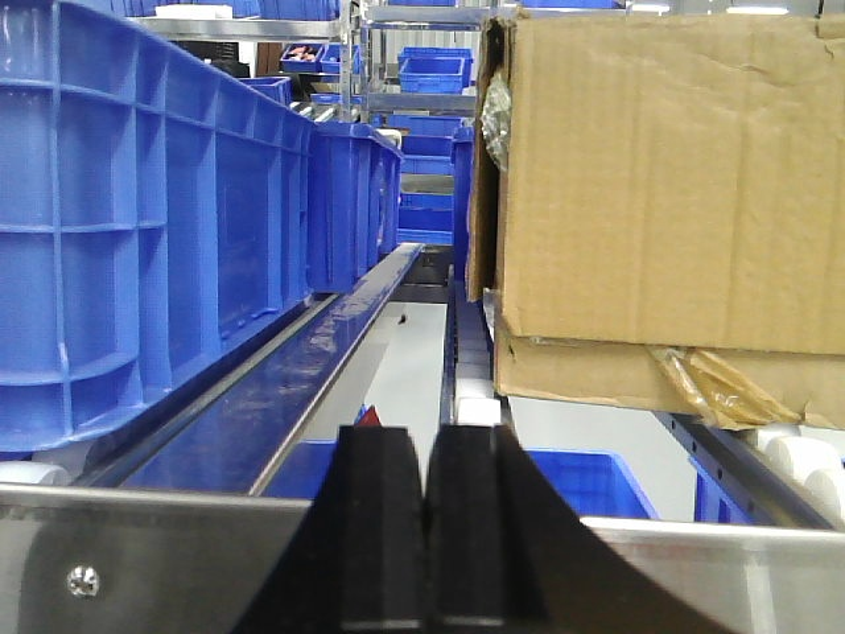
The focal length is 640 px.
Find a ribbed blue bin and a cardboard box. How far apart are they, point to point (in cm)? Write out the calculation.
Ribbed blue bin: at (153, 177), depth ~ 29.2 cm
Cardboard box: at (664, 210), depth ~ 31.7 cm
Difference in the image plane ~ 23.9 cm
Depth difference = 31.7 - 29.2 = 2.5 cm
Straight-line distance = sqrt(difference in the image plane**2 + depth difference**2) = sqrt(23.9**2 + 2.5**2) = 24.0 cm
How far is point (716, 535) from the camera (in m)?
0.204
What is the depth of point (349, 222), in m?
0.660
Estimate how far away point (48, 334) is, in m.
0.245
